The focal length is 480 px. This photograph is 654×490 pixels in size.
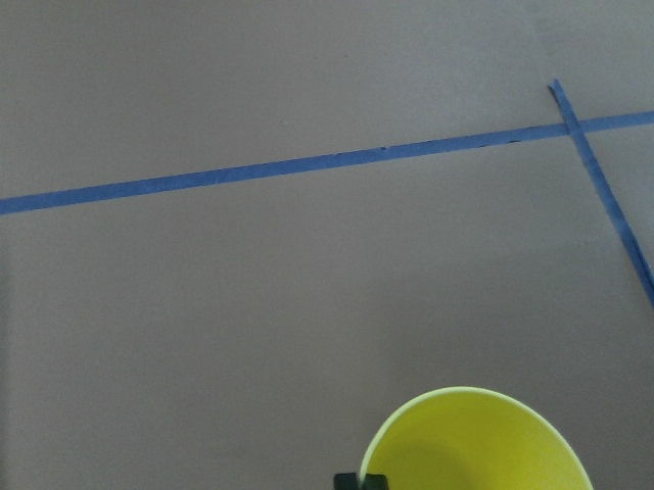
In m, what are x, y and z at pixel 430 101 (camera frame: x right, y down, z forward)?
(0.070, -0.099, 0.323)

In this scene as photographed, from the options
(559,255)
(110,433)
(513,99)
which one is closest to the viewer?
(110,433)

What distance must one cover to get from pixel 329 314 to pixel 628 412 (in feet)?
0.56

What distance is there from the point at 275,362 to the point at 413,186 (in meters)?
0.14

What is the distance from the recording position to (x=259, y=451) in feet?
0.76

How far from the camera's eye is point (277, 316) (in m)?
0.26

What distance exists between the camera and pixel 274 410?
0.24 m

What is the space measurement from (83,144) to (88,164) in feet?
0.05

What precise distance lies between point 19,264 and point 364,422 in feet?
0.66

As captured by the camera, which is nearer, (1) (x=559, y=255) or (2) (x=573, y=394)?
(2) (x=573, y=394)

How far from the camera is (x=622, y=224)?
0.30m

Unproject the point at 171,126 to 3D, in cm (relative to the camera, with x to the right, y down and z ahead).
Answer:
(-9.8, -7.6, 29.7)

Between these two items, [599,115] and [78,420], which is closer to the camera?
[78,420]

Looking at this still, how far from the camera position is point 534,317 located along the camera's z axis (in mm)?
270

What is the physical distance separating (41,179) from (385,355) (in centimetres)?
22.1

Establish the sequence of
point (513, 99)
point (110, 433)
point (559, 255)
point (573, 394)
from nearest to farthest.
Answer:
1. point (110, 433)
2. point (573, 394)
3. point (559, 255)
4. point (513, 99)

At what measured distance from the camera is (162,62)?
31.6 centimetres

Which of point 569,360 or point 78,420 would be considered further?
point 569,360

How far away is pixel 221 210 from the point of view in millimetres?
278

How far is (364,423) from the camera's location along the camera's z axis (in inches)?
9.46

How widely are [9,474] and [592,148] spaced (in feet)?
1.25

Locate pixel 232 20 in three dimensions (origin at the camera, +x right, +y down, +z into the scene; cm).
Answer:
(-6.7, -16.0, 33.5)

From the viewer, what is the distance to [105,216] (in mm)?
270
